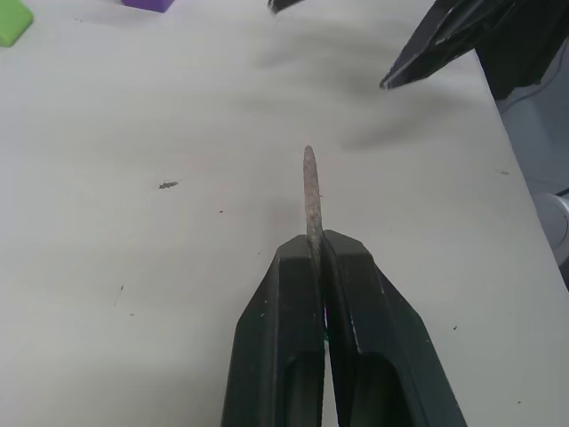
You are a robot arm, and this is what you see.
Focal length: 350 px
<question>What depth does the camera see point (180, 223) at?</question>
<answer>Close to 13.2 cm.</answer>
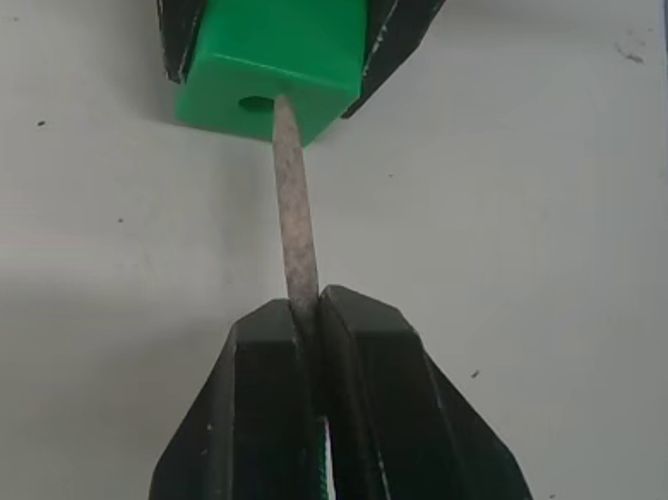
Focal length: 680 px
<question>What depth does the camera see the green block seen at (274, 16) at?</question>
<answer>Close to 10.7 cm.</answer>
